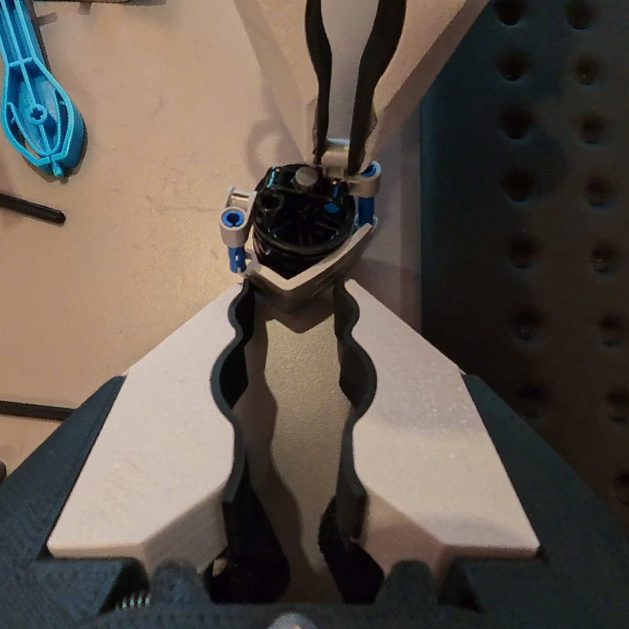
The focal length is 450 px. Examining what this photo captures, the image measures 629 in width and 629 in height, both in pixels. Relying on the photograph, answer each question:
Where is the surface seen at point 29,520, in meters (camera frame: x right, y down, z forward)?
(-0.042, 0.030, 0.063)

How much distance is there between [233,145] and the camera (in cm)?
16.9

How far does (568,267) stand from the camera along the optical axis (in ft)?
0.450

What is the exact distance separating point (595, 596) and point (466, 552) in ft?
0.051

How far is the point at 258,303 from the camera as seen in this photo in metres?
0.154

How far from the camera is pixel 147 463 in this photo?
0.073 meters

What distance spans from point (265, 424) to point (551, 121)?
134 mm

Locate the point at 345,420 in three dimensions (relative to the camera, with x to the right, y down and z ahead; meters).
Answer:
(0.009, 0.035, 0.144)

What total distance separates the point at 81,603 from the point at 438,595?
0.049m

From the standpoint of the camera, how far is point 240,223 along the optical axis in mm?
119

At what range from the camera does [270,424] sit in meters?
0.144

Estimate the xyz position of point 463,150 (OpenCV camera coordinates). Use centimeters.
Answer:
(4.7, -5.1, 14.7)

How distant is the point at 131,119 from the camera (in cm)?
17.1

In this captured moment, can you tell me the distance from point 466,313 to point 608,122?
0.079 meters

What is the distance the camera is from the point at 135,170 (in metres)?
0.165

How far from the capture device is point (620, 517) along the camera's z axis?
12.0 cm
